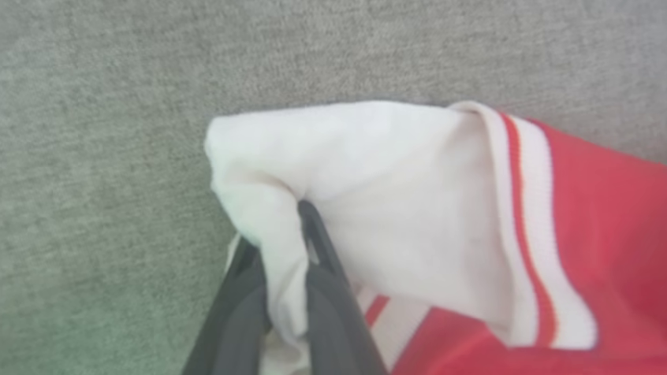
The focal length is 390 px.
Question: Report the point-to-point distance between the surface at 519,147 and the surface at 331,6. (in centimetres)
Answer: 6.2 cm

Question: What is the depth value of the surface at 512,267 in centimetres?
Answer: 11.0 cm

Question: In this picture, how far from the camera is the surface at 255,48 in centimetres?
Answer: 9.4 cm

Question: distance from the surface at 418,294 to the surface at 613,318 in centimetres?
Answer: 6.4 cm

